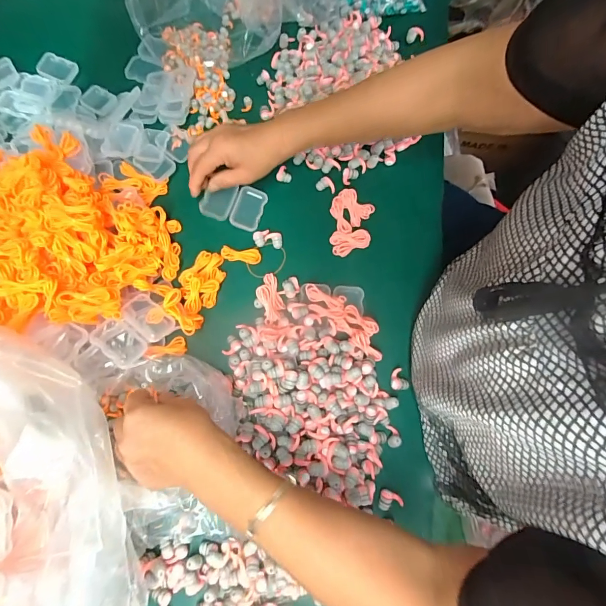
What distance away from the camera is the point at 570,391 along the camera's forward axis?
0.212m

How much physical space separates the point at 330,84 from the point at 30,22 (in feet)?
1.869

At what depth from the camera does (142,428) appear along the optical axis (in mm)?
305

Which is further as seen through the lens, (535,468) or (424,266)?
(424,266)

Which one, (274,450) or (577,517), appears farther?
(274,450)

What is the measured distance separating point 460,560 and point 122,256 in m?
0.419

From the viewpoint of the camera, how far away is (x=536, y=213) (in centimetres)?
28.6

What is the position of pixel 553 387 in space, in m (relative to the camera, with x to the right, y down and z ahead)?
(0.143, 0.048, 0.223)

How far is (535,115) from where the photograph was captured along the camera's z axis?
31.5 centimetres

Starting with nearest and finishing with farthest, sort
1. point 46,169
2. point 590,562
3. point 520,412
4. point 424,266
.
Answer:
point 590,562
point 520,412
point 46,169
point 424,266

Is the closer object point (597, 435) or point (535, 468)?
point (597, 435)

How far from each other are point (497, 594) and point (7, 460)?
0.333 m

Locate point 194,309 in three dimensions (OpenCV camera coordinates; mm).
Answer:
(-131, 7, 444)

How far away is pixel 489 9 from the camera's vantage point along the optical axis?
74.6 cm

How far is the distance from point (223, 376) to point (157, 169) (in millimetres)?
291

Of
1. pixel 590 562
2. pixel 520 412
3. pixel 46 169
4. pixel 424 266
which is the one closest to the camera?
pixel 590 562

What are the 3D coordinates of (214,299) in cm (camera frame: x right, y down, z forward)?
(-10.9, -0.5, 44.9)

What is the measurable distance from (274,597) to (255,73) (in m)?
0.657

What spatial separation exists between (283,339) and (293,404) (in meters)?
0.073

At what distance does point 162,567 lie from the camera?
376 mm

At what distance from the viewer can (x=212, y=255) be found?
458mm

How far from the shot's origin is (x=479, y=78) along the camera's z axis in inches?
12.94

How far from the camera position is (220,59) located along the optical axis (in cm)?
52.0
